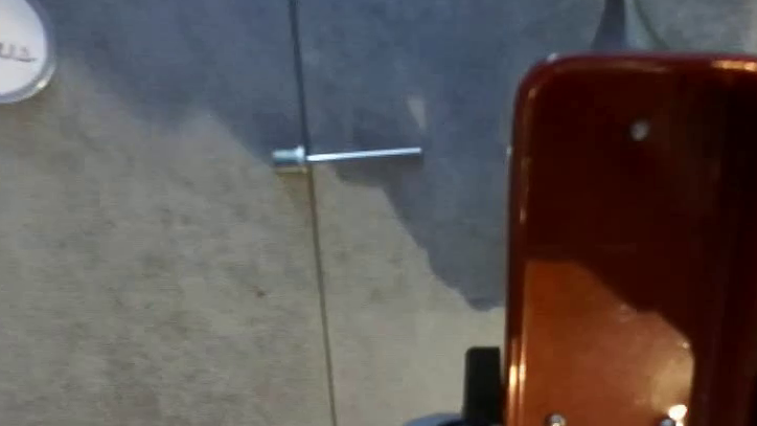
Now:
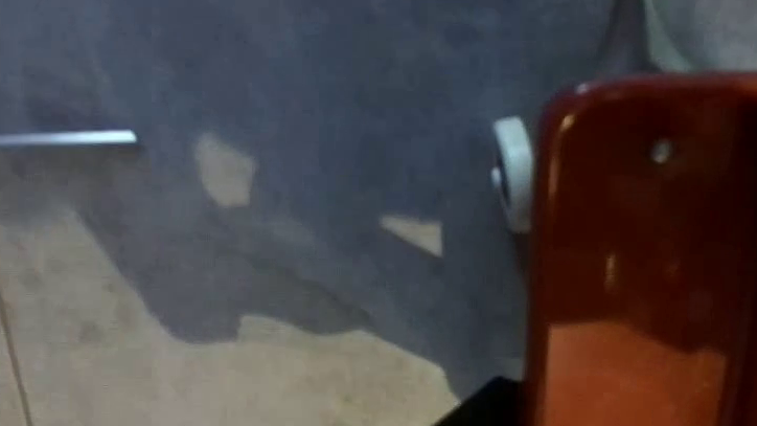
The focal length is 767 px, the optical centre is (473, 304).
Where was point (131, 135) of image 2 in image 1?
[417, 150]
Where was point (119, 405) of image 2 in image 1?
[391, 351]
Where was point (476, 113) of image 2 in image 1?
hidden
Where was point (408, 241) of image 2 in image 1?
hidden
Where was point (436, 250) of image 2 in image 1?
hidden
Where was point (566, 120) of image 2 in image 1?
moved
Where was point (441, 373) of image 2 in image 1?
hidden
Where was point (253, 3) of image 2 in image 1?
[505, 57]
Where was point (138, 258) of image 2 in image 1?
[414, 239]
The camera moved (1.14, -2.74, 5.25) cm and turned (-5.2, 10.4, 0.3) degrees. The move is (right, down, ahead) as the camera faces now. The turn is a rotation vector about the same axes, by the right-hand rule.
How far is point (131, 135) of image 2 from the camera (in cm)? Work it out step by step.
In image 1: (417, 150)
Lens distortion: small
Without the rotation = (417, 150) rotated by (5.2, -10.4, -0.3) degrees = (269, 71)
Shift in x = 269 - 131 = 138 px
Pixels from centre = 269 - 473 = -204 px
Depth = (focal length · move right - pixels from centre · move ahead) / shift = (767 · 1.14 - (-204) · 5.25) / 138 = (874.38 - (-1071)) / 138 = 1945.38 / 138 = 14.1 cm
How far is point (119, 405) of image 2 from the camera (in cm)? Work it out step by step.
In image 1: (391, 351)
Lens distortion: small
Without the rotation = (391, 351) rotated by (5.2, -10.4, -0.3) degrees = (246, 282)
Shift in x = 246 - 119 = 127 px
Pixels from centre = 246 - 473 = -227 px
Depth = (focal length · move right - pixels from centre · move ahead) / shift = (767 · 1.14 - (-227) · 5.25) / 127 = (874.38 - (-1191.75)) / 127 = 2066.13 / 127 = 16.3 cm
